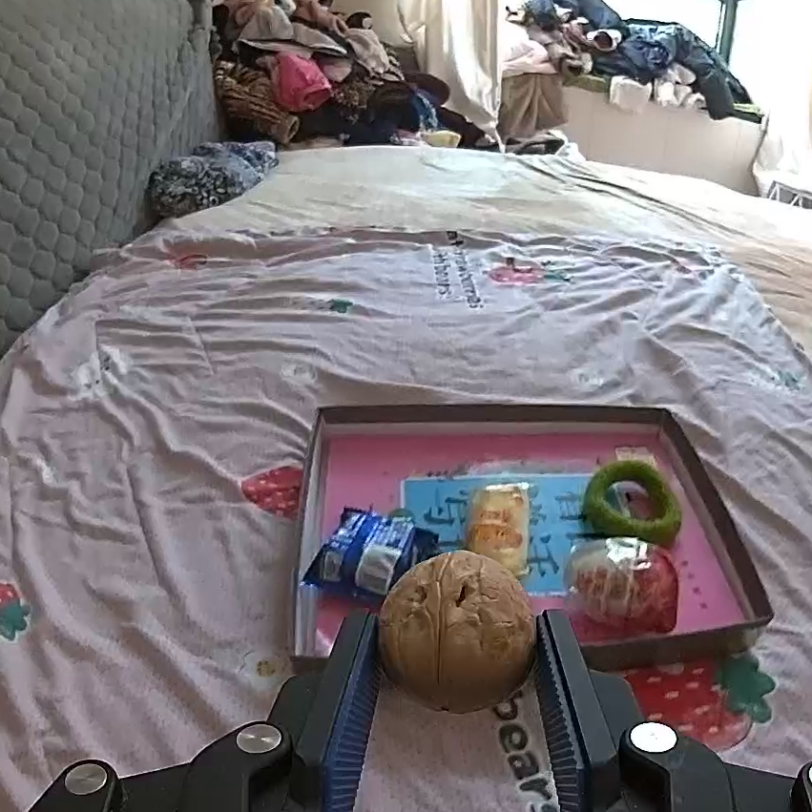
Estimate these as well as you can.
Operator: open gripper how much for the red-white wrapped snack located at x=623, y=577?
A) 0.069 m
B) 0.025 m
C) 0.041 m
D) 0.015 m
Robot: A)
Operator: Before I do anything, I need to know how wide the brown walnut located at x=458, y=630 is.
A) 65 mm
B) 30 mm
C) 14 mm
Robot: B)
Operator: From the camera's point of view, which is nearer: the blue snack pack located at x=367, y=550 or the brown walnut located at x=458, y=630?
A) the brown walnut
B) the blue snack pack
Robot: A)
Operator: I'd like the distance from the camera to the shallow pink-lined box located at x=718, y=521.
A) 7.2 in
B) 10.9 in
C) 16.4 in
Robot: C)
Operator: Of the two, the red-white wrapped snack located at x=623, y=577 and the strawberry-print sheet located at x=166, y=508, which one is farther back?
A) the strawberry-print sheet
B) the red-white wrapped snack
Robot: A)
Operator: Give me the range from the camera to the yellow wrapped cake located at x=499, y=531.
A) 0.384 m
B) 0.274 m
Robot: A)
